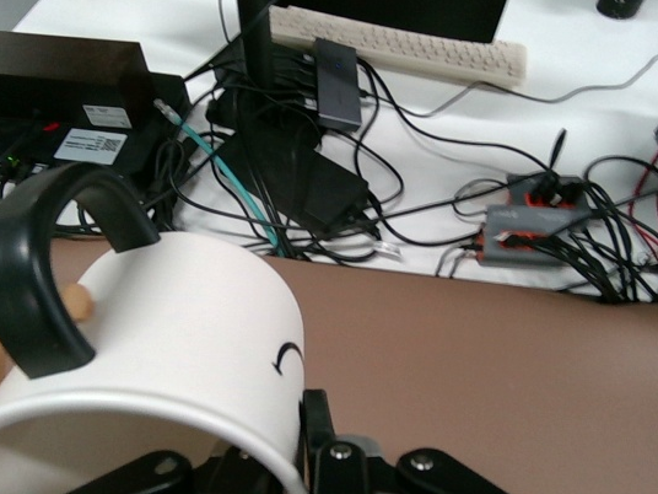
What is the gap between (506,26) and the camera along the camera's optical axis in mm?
833

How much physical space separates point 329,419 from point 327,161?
47.2 centimetres

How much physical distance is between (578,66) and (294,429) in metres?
0.835

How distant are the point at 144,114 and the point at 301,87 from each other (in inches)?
8.16

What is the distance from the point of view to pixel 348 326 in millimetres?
487

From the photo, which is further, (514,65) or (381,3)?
(514,65)

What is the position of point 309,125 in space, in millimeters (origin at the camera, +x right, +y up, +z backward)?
(-25, 157, -620)

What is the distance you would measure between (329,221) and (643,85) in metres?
0.583

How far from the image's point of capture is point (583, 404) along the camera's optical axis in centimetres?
44.5

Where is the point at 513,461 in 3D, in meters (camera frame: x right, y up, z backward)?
(0.163, -0.189, -0.415)

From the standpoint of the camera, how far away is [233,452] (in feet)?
0.399

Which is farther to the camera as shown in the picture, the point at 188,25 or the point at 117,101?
the point at 188,25

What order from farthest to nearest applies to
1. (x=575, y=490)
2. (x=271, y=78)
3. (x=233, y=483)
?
(x=271, y=78) > (x=575, y=490) > (x=233, y=483)

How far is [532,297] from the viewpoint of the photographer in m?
0.511

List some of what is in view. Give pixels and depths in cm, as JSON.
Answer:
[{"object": "cup", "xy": [179, 322], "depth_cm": 12.7}, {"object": "keyboard", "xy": [399, 46], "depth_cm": 74.2}]

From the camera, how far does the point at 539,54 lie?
78.7 centimetres

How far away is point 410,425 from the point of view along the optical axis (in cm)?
43.0

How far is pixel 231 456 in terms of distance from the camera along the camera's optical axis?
11.8 centimetres
